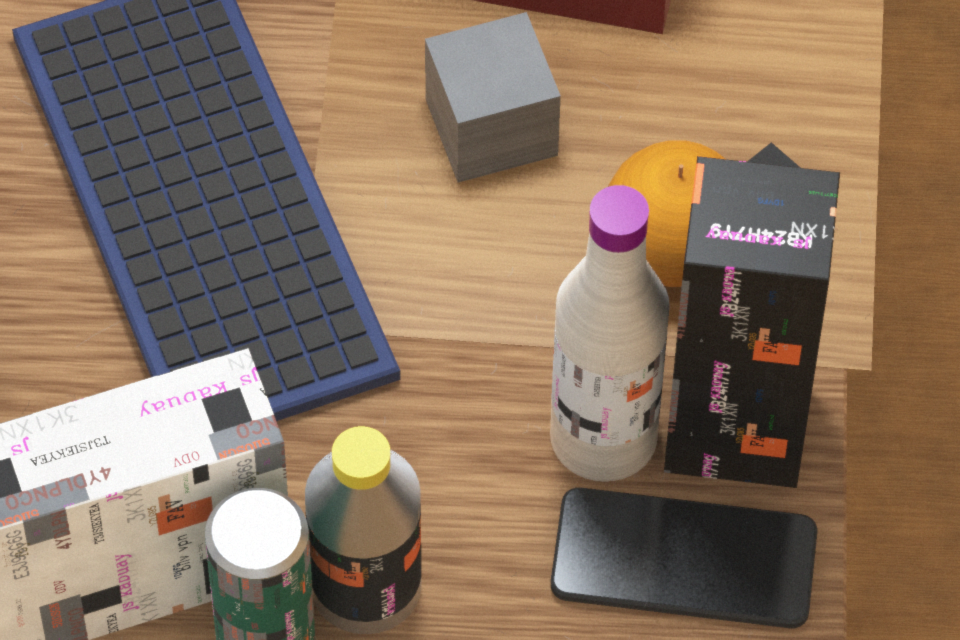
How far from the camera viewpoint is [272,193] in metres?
2.283

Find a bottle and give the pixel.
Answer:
(609, 346)

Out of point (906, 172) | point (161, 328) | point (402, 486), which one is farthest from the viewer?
point (906, 172)

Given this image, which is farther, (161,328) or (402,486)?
(161,328)

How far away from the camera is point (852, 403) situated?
128.19 inches

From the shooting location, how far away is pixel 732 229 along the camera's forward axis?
2.028 metres

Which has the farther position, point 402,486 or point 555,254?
point 555,254

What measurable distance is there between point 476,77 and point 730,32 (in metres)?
0.180

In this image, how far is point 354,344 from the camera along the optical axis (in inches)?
87.70

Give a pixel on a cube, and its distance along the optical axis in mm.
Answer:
(492, 97), 2261 mm

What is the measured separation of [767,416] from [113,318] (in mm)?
384

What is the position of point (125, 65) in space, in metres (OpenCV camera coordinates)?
(-0.207, -0.149, 2.325)

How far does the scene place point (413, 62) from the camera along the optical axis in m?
2.348

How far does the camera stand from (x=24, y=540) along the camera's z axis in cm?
203.4

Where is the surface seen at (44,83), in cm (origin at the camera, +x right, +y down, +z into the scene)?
(-25.4, -13.8, 232.2)

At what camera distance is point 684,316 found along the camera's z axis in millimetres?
2062

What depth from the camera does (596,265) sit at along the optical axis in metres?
2.046

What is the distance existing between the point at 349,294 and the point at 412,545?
20.3 centimetres

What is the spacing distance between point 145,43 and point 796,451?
18.40 inches
